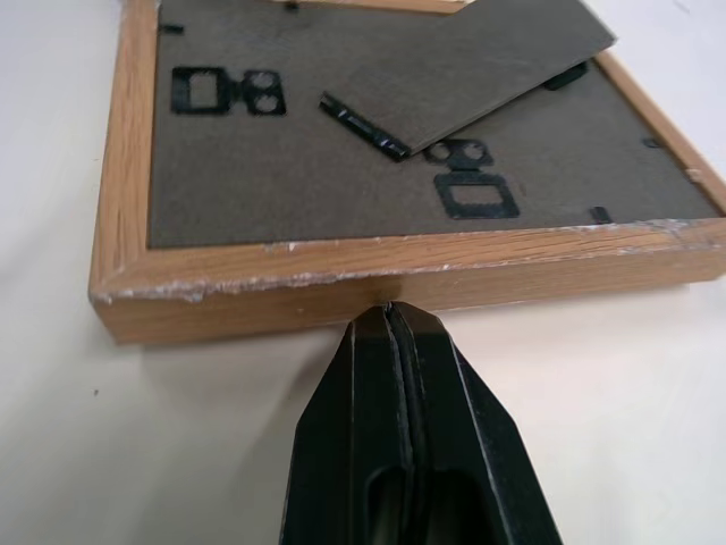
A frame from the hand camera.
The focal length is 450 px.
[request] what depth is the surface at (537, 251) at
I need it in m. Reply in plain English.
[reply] I'd estimate 0.104 m.
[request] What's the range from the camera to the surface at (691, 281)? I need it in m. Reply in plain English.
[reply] 0.133 m from the camera.
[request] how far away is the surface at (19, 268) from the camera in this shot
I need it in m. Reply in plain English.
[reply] That's 0.106 m.
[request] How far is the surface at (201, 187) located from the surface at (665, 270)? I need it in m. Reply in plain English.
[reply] Around 0.124 m.
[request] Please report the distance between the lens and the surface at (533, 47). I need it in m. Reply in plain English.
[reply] 0.152 m, roughly.
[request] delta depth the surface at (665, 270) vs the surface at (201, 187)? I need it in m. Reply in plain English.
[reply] 0.028 m farther.
